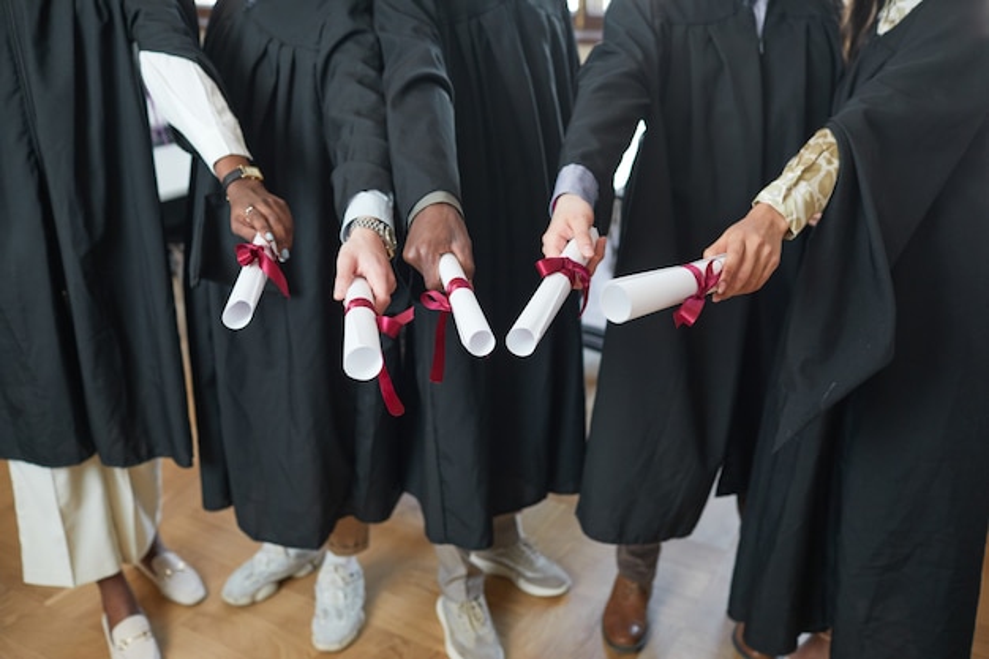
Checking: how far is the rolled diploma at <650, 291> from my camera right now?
1.87 m
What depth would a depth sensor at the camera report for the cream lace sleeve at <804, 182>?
2.10 m
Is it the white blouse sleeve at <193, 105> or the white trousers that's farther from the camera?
the white trousers
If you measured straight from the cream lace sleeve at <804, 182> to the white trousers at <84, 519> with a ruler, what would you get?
1.73 m
